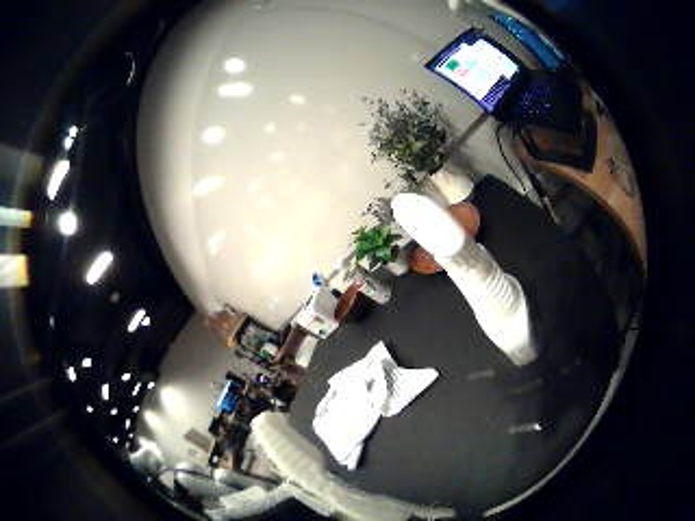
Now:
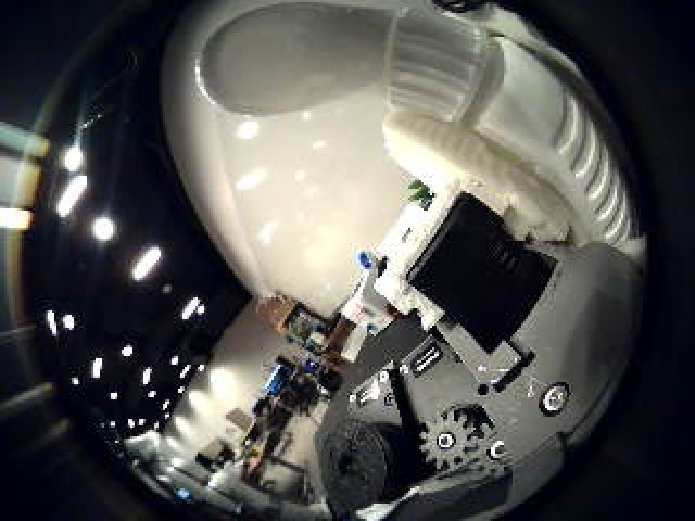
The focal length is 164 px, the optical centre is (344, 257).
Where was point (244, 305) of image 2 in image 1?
[186, 320]
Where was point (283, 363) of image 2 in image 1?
[233, 380]
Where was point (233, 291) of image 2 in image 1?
[180, 304]
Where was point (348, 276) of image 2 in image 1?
[295, 293]
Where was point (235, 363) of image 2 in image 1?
[183, 381]
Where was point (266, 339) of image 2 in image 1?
[213, 356]
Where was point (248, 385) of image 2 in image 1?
[199, 404]
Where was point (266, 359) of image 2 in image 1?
[214, 377]
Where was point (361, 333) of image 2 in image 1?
[312, 340]
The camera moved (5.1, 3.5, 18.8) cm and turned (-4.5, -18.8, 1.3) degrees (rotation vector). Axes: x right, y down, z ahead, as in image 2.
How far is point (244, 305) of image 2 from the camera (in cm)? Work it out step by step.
In image 1: (186, 320)
Lens distortion: too large to triangulate
Depth by eye ≈ 581.6 cm
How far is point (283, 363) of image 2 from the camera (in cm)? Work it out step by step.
In image 1: (233, 380)
Lens distortion: too large to triangulate
Depth by eye ≈ 421.8 cm
